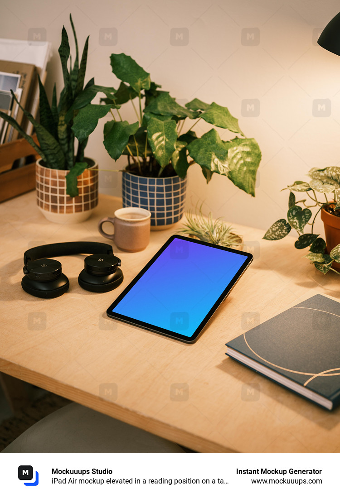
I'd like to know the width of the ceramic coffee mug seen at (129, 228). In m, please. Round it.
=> 0.1
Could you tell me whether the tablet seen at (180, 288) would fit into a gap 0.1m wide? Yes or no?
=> no
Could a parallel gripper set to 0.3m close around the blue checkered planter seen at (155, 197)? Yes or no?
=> yes
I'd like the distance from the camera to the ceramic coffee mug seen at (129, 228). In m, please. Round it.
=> 1.3
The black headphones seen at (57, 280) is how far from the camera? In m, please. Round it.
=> 1.1
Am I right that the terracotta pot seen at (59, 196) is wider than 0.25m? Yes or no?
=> no
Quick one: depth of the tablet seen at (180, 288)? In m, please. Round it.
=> 1.1
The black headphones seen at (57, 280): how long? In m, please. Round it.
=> 0.2
